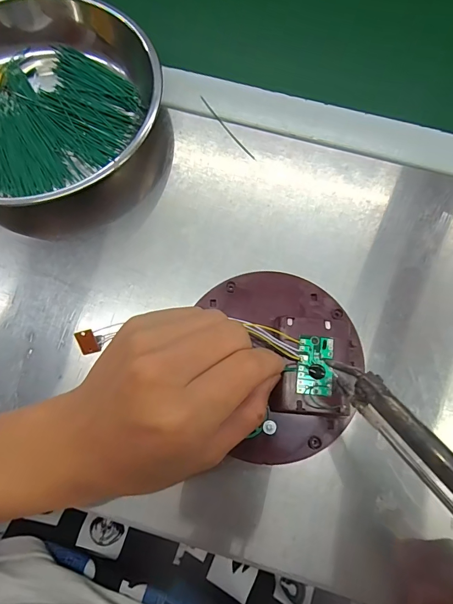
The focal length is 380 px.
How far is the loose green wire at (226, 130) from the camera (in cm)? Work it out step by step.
Opposite edges: (200, 97), (255, 161)
Real size ~ 6.8 cm
Apparent size = sqrt((255 - 200)**2 + (161 - 97)**2) = 84 px
Distance from the camera = focal length * real size / apparent size = 380 * 6.8 / 84 = 30.8 cm
